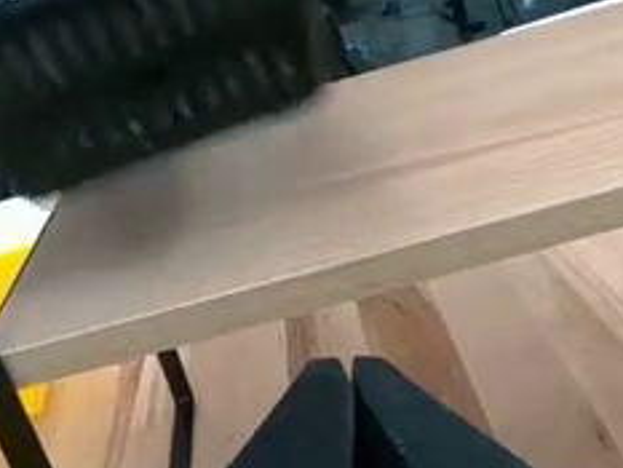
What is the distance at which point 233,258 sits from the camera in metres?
0.247

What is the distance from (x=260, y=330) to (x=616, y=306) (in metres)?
0.202

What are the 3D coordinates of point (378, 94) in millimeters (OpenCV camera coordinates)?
(27, -58, 366)

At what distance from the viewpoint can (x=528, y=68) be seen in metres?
0.346

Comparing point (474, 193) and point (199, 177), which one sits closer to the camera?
point (474, 193)

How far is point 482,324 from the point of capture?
0.470 meters

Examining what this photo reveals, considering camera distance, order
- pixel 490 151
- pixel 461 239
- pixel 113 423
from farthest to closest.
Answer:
pixel 113 423 → pixel 490 151 → pixel 461 239

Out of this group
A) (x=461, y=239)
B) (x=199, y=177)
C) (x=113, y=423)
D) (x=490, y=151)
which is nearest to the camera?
(x=461, y=239)

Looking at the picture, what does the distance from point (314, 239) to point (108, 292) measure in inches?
2.37

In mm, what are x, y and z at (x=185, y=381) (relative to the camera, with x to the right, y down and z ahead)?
(-71, 83, 488)

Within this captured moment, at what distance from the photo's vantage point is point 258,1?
226mm

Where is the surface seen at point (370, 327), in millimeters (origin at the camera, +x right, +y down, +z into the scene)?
(33, 53, 497)

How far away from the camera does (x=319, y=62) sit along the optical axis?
24.2 centimetres

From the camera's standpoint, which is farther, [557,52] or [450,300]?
[450,300]

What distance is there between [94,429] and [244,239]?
0.846 ft

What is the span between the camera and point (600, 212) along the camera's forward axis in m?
0.225

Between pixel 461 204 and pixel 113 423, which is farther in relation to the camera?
pixel 113 423

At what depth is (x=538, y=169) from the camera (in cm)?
24.7

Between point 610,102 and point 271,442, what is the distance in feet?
0.772

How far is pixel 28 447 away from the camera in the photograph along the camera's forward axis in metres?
0.234

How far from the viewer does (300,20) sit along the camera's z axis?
23.0 cm

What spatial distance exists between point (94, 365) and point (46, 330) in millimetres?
17

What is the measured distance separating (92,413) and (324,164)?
26.0 centimetres
